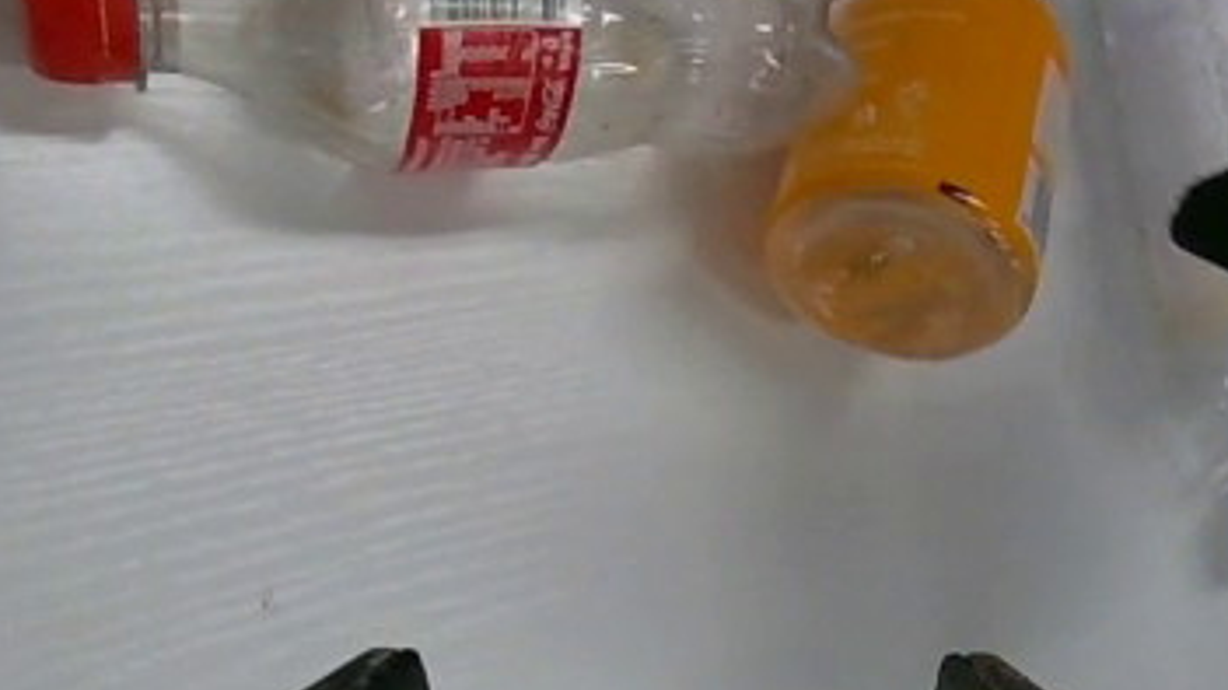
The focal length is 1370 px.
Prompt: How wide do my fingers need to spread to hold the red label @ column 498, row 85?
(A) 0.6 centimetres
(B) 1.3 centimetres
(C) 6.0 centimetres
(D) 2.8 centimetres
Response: D

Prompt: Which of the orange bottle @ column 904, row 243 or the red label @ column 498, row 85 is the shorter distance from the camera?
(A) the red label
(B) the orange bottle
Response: A

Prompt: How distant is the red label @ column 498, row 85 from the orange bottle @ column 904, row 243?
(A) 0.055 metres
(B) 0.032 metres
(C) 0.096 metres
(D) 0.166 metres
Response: C

